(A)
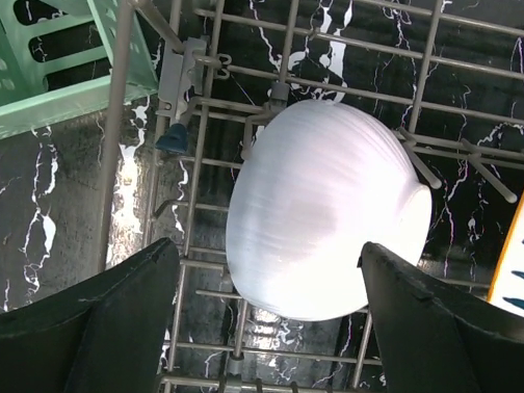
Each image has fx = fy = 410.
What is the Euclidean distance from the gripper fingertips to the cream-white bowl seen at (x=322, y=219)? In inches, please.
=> 1.3 in
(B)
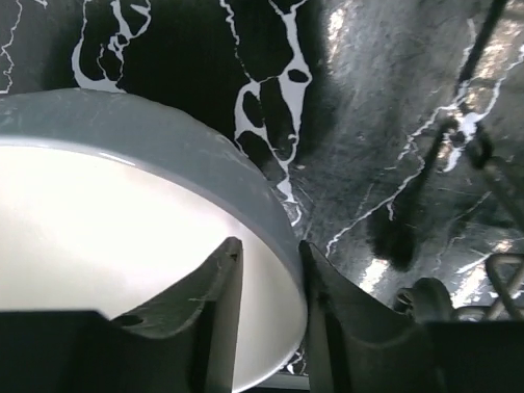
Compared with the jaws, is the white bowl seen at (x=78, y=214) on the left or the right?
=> left
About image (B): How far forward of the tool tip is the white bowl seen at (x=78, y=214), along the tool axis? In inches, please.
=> 0.5 in
